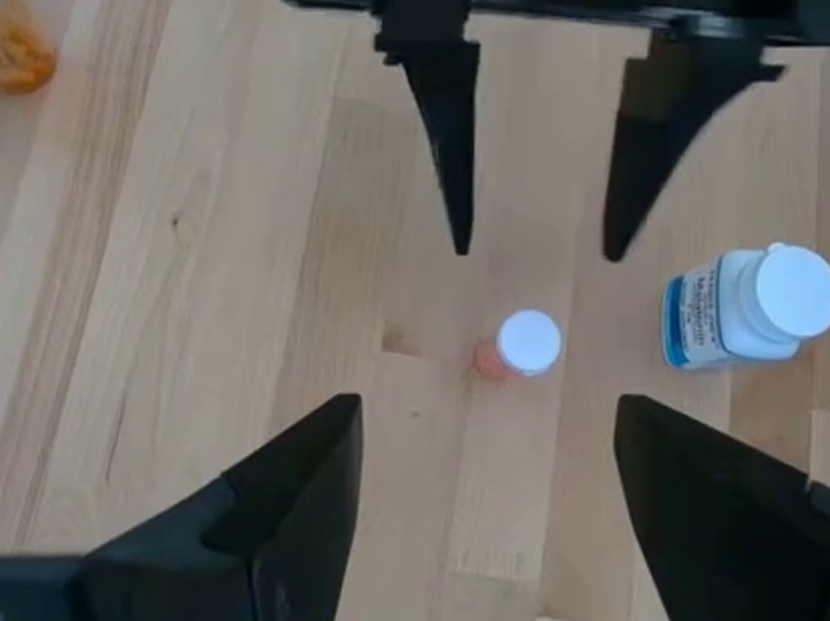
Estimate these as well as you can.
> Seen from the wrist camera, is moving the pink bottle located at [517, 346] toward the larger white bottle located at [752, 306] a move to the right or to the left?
Right.
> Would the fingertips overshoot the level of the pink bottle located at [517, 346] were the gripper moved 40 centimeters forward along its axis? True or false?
True.
